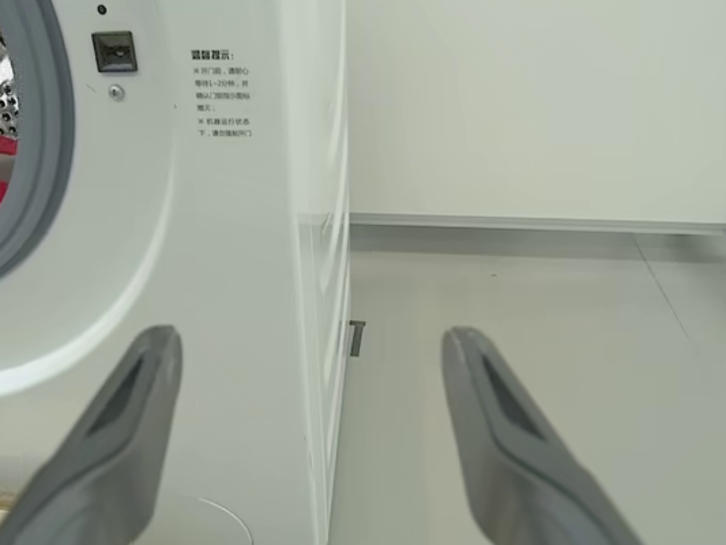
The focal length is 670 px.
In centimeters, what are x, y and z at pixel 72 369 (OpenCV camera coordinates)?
(-18.6, 6.2, 41.2)

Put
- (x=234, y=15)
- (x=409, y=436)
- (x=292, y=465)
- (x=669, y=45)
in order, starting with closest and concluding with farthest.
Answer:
(x=234, y=15)
(x=292, y=465)
(x=409, y=436)
(x=669, y=45)

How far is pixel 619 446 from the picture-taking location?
73.1 centimetres

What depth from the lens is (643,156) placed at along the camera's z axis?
95.2 centimetres

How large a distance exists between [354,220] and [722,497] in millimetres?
580

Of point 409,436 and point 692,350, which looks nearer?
point 409,436

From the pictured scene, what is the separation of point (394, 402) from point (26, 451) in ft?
1.366

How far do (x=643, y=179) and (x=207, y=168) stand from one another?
0.782 m

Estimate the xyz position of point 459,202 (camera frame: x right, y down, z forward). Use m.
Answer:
(0.137, -0.101, 1.002)

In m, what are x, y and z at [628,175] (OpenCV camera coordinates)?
(0.359, -0.133, 0.969)

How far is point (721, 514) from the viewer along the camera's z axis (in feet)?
2.155

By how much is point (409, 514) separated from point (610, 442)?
9.46 inches

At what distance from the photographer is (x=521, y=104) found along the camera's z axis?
36.09 inches

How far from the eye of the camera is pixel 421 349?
855 mm

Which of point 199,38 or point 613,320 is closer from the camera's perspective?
point 199,38

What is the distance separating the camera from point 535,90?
0.907 m

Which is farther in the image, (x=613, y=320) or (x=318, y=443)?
(x=613, y=320)

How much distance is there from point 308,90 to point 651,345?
674 mm

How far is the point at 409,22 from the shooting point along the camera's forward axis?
0.862m

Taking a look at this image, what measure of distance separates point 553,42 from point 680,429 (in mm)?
479

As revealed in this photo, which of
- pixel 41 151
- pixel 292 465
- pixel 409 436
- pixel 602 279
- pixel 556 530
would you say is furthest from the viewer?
pixel 602 279

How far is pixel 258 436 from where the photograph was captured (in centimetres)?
44.4

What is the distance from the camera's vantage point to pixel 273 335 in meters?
0.400
